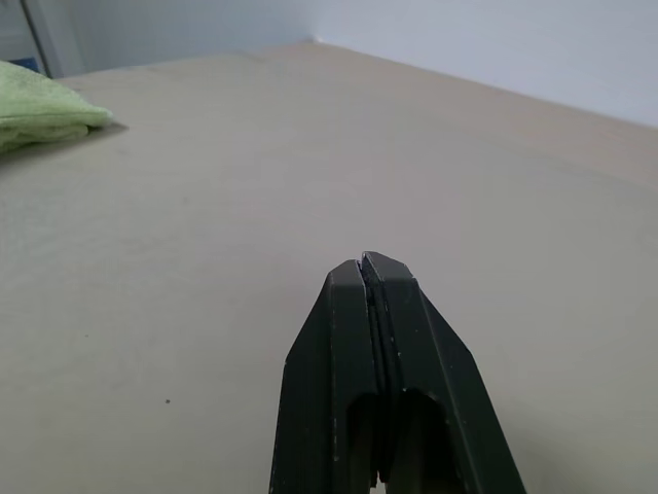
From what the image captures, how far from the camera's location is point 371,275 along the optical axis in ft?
0.26

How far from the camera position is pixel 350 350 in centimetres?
6.3

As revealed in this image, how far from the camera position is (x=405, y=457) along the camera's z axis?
0.203ft

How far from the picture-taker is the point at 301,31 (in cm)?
87.8

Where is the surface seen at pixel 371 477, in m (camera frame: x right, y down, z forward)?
(0.007, 0.035, 0.062)

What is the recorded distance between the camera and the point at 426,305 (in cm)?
7.2

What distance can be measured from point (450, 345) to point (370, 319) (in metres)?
0.01

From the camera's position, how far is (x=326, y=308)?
7.3cm

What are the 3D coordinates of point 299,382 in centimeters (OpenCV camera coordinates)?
(-0.4, 2.1, 6.2)

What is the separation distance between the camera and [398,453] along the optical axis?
63mm

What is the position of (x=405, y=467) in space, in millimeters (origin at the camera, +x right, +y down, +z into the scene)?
(13, 34, 62)

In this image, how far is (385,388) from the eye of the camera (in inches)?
2.41

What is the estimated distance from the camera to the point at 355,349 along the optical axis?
63 millimetres
